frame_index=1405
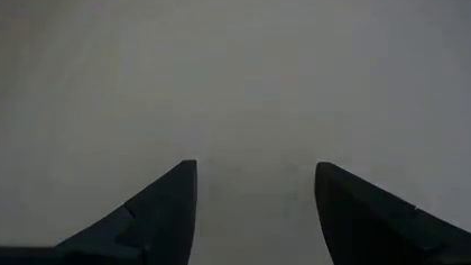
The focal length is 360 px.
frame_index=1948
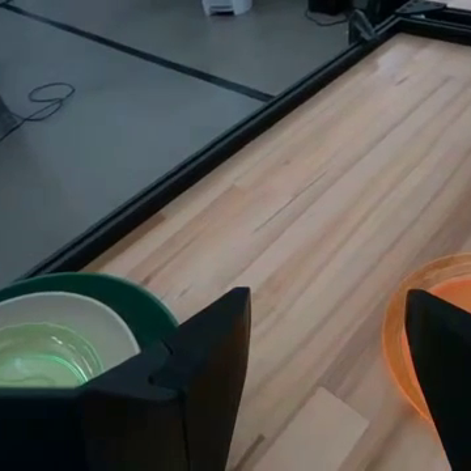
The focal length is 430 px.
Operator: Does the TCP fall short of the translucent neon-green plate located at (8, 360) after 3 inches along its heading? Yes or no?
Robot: yes
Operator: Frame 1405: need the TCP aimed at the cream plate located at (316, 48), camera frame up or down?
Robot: up
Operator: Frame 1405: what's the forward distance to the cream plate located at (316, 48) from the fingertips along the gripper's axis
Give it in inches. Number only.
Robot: 1.7
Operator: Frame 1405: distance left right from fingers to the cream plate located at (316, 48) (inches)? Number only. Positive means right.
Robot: 0.9
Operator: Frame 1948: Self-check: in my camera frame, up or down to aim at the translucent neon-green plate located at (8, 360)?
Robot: down
